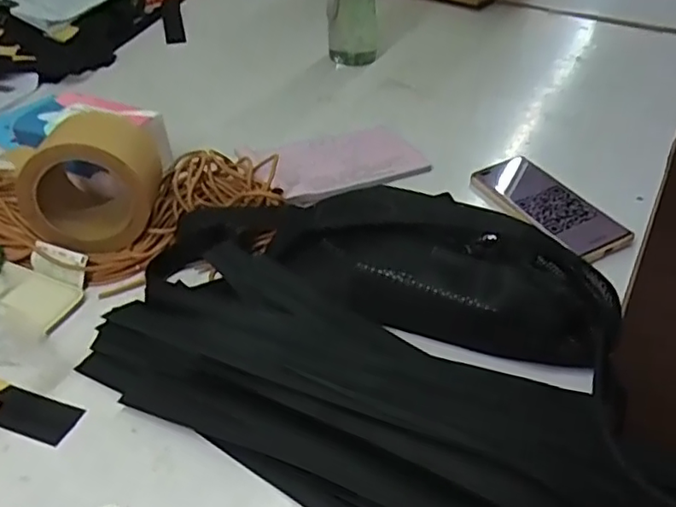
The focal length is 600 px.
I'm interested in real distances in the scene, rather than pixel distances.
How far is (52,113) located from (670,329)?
1.80 metres

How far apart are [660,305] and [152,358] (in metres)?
1.72

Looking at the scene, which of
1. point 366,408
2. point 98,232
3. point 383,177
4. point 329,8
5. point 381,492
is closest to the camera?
point 381,492

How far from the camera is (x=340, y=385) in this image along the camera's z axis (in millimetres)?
426

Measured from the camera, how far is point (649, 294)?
1735 mm

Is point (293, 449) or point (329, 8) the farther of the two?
point (329, 8)

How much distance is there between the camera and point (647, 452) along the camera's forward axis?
70.52 inches

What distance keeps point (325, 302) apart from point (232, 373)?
97 millimetres

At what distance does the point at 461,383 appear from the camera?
0.44 metres

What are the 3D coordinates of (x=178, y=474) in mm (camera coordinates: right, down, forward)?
(-103, 143, 393)

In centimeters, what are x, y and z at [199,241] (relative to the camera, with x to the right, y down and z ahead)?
(-11.9, -1.1, 52.0)

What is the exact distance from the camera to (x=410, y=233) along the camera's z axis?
0.47 meters

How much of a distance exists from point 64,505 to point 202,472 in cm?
8.3

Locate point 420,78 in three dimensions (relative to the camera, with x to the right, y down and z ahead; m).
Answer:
(0.150, -0.317, 1.077)

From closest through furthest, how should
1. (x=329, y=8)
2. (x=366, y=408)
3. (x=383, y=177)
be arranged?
(x=366, y=408) < (x=383, y=177) < (x=329, y=8)

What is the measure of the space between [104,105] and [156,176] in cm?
11.5

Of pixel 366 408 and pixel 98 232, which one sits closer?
pixel 366 408

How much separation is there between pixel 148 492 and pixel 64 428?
3.36 inches

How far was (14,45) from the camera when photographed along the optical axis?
0.84 meters

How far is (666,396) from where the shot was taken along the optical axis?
178.2 centimetres

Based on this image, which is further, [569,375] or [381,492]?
[569,375]

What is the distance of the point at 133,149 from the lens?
1.810 feet

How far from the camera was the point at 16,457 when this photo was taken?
1.327 ft
